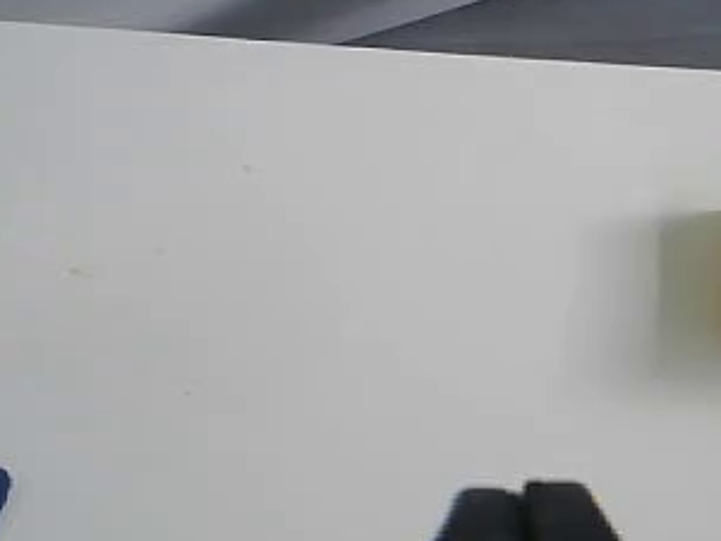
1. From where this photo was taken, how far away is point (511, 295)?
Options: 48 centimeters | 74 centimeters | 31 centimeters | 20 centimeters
48 centimeters
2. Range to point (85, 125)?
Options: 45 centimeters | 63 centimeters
63 centimeters
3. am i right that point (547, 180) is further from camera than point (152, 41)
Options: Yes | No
No
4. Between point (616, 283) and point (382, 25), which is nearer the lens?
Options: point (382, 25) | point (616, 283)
point (616, 283)
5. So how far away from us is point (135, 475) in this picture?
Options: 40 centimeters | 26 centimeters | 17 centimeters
40 centimeters
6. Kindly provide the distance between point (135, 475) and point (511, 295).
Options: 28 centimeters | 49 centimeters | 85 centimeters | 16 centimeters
16 centimeters
